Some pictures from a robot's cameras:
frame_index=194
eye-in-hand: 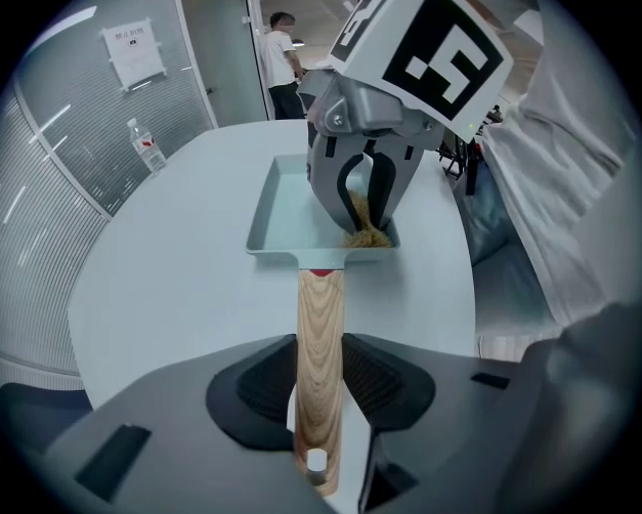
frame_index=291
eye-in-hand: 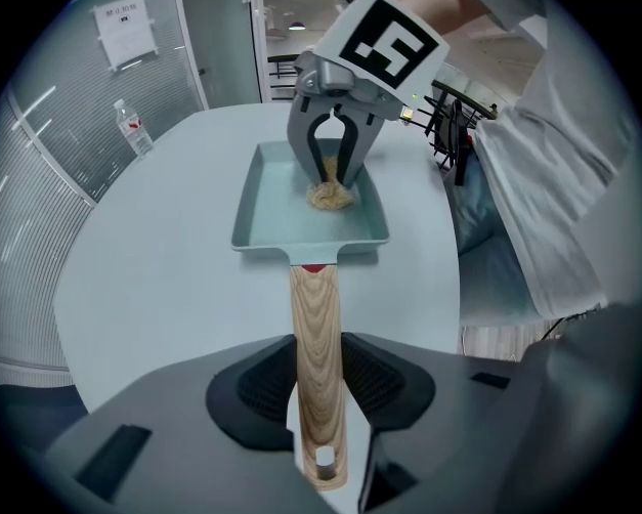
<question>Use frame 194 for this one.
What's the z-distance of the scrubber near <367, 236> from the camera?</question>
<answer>6 inches</answer>
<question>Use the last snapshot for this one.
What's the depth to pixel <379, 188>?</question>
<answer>9 inches</answer>
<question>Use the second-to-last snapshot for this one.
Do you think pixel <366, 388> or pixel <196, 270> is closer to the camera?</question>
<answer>Pixel <366, 388></answer>
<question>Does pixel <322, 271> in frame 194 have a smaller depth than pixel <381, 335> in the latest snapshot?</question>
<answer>Yes</answer>
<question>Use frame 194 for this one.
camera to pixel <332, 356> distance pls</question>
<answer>4 inches</answer>
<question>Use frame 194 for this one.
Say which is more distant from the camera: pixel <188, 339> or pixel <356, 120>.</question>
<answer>Pixel <188, 339></answer>
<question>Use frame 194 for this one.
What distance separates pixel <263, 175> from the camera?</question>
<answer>10 inches</answer>
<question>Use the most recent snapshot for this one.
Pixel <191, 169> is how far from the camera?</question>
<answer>9 inches</answer>
